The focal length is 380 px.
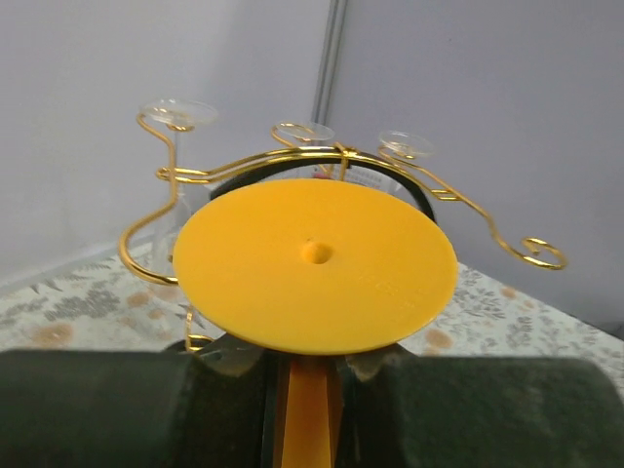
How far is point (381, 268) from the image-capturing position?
0.095m

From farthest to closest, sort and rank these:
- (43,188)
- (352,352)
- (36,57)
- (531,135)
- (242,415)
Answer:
(531,135), (43,188), (36,57), (352,352), (242,415)

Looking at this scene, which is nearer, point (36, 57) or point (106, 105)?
point (36, 57)

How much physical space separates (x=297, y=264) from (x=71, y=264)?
59.3 centimetres

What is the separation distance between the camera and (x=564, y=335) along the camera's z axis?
2.007ft

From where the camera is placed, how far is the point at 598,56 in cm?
58.9

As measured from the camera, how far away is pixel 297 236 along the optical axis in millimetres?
103

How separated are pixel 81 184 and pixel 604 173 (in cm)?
82.9

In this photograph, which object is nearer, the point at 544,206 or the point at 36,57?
the point at 36,57

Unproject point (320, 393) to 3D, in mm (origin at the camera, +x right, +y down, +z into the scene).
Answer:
(2, 38, 92)

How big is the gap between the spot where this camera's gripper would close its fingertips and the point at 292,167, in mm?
154

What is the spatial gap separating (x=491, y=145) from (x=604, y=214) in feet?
0.733

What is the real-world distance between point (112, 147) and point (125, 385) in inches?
24.01

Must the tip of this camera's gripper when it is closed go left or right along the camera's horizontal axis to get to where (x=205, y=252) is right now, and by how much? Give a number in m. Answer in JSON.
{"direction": "left", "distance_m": 0.023}

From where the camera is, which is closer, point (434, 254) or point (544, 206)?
point (434, 254)

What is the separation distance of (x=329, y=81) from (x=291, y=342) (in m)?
0.882

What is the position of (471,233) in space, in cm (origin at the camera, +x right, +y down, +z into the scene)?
(33.0, -1.2, 79.2)

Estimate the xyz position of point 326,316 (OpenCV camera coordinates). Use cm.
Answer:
(0.3, 1.6, 8.1)

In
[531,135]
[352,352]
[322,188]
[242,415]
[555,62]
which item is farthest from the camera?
[531,135]

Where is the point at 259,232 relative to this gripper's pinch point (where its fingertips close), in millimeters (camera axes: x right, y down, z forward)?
(-11, -20, -46)

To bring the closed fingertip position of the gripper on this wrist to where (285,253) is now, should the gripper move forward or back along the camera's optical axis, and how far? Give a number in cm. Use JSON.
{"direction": "back", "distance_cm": 5.2}

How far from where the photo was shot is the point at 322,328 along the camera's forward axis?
0.078 metres

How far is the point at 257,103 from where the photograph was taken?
74.9 cm

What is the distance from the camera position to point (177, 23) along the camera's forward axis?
549mm

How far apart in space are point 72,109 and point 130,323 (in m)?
0.288

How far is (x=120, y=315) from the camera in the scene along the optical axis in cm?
49.4

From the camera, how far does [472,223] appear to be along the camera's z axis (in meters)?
0.785
